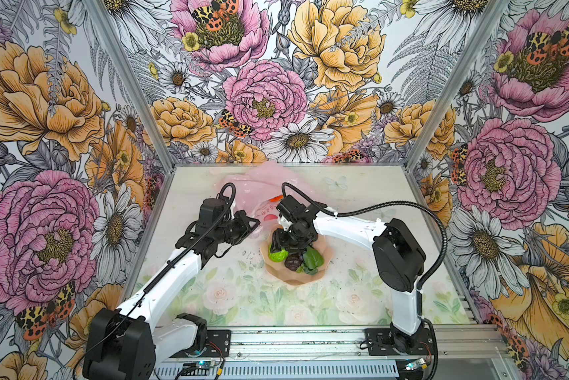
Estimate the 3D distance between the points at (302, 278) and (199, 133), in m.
0.770
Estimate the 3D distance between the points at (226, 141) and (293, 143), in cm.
31.5
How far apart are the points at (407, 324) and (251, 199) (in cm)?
60.4
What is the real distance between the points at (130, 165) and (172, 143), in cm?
27.0
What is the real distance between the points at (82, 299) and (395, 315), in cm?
86.1
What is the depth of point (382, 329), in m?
0.771
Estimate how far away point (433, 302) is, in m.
0.832
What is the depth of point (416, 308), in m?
0.601
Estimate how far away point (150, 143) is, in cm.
111.4
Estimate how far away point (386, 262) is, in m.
0.508
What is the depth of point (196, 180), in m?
1.170
